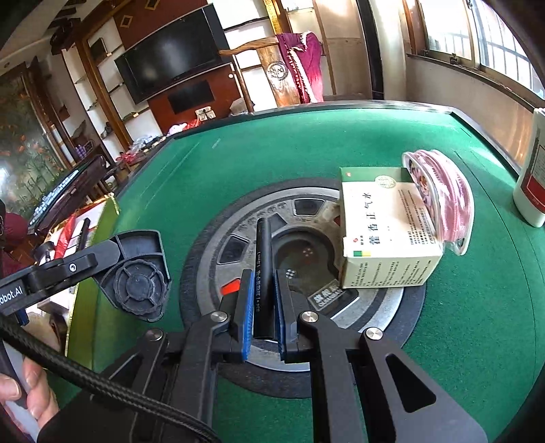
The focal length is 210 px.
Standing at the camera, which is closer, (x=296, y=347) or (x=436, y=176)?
(x=296, y=347)

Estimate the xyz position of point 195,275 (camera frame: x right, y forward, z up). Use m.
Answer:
(-0.067, 0.203, -0.051)

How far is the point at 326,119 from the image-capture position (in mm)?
384

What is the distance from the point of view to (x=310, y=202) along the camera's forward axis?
22.7 centimetres

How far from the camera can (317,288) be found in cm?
16.0

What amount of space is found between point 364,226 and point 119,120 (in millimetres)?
2869

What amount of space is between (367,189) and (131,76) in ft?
8.193

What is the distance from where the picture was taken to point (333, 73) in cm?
141.9

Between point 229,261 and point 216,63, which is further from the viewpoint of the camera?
point 216,63

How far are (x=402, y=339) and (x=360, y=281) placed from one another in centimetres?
5.8

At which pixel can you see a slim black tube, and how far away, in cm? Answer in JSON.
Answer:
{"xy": [264, 272], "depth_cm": 12.1}

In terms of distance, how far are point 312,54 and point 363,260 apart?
1.064 meters

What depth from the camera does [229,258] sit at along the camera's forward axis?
206 millimetres

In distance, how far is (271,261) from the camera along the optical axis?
13.1 cm

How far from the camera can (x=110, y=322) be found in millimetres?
182

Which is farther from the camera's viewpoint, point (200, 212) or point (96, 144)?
point (96, 144)

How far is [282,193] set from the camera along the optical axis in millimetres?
252

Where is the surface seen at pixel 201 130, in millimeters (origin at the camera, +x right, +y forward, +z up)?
(-167, 533, 264)
